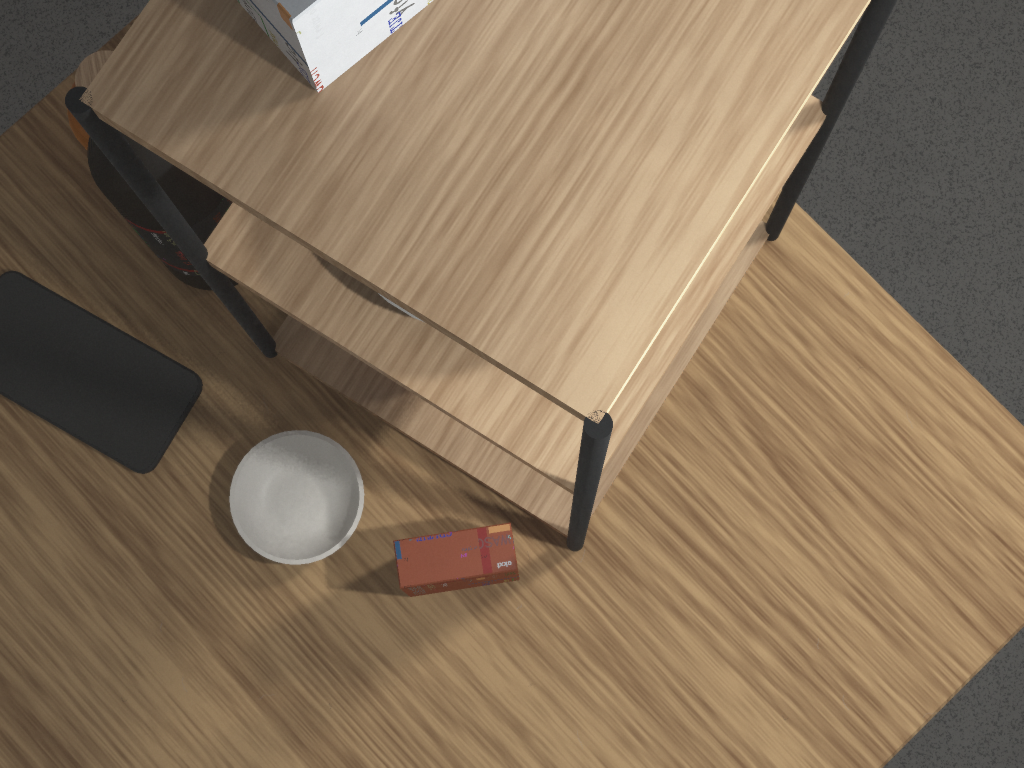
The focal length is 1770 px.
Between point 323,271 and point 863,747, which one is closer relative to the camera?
point 323,271

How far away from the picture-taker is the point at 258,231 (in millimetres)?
923

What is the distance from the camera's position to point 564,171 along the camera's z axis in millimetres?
678

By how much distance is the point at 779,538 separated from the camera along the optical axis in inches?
44.95

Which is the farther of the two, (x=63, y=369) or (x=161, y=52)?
(x=63, y=369)

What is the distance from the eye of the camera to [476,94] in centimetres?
68.4

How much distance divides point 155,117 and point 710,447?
558 millimetres

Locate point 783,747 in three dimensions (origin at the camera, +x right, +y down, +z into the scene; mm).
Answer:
(172, 230, 1118)

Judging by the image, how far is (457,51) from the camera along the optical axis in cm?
68.8

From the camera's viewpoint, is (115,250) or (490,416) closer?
(490,416)

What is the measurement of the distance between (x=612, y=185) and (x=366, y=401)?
0.498 metres

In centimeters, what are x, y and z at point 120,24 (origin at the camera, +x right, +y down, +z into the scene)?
(-45.3, -41.6, 204.6)

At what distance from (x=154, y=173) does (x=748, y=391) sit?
0.417 meters

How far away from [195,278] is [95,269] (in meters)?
0.082

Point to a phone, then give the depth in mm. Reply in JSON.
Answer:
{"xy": [90, 375], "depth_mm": 1160}

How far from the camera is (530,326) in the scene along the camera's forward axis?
668 millimetres

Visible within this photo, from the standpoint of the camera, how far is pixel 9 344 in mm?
1165

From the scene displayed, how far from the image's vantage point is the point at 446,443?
1.143 metres
